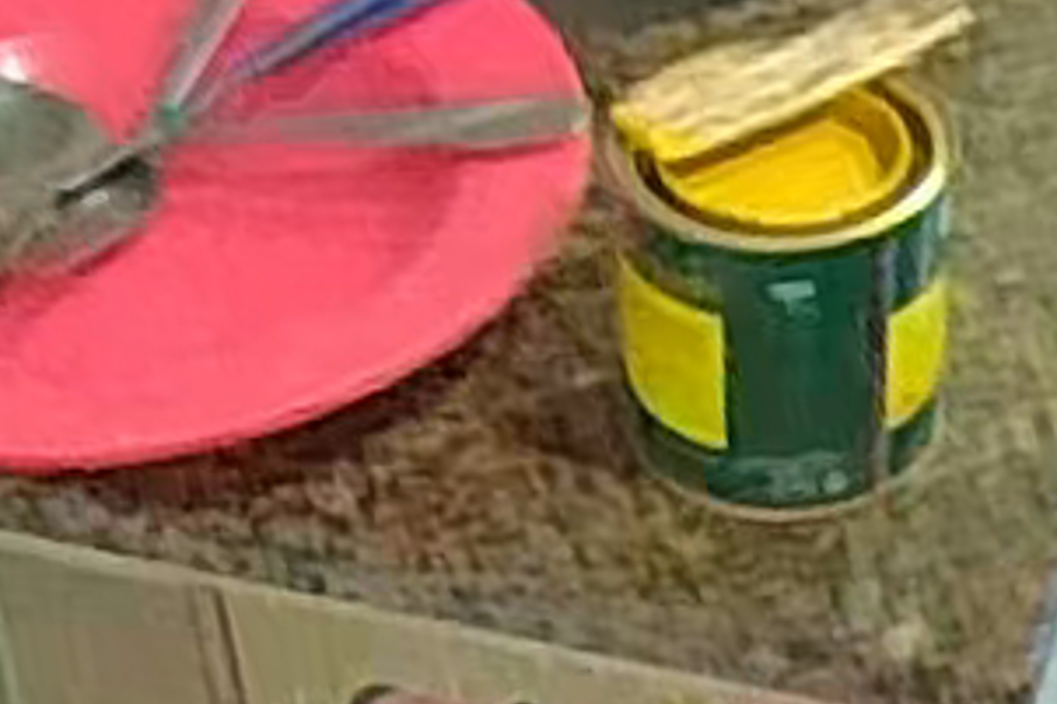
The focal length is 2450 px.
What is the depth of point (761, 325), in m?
0.506
